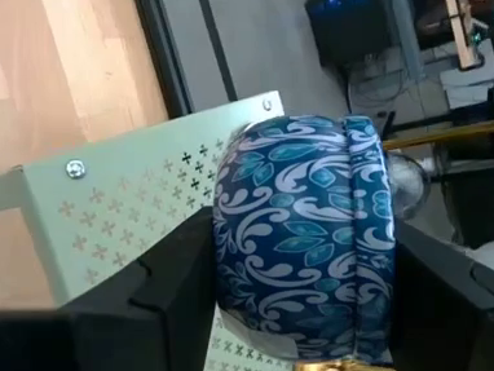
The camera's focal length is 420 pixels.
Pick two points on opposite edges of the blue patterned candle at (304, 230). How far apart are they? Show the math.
Physical size: about 5.4 cm
Opposite edges: (304, 116), (304, 358)
Apparent size = 358 - 116 = 242 px
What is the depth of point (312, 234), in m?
0.084
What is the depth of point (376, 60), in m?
3.051
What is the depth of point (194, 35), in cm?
180.9
